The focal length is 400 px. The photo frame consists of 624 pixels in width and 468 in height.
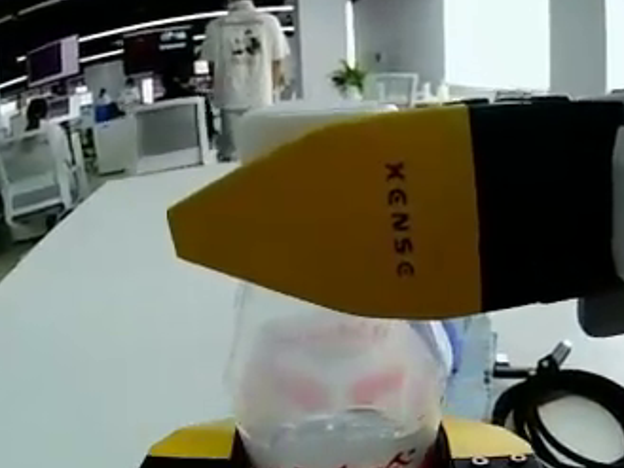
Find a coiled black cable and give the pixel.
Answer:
[594,432]

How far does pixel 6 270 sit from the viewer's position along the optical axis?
233.7 cm

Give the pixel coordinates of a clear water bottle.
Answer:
(336, 440)

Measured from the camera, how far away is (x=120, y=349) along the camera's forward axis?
11.44 inches

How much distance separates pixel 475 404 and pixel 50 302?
0.412 m

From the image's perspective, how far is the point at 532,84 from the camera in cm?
294.7

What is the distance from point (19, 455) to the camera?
7.01 inches

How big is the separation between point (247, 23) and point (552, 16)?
7.733 ft

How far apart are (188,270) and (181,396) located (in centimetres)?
19.7

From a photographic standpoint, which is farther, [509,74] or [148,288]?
[509,74]

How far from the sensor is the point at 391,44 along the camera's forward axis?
5.156 m

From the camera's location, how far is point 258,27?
7.732 feet

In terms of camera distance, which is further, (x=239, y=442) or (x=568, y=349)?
(x=568, y=349)

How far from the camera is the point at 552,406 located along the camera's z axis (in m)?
0.198

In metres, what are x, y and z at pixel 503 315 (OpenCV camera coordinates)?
(0.157, 0.066, 0.300)

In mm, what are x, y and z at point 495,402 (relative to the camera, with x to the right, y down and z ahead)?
(104, 95, 196)

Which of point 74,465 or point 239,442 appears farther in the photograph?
point 74,465

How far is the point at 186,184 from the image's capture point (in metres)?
0.796

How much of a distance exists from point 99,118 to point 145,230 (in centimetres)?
487.9

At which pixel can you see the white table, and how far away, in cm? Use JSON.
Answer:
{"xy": [59, 391], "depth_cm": 24.0}
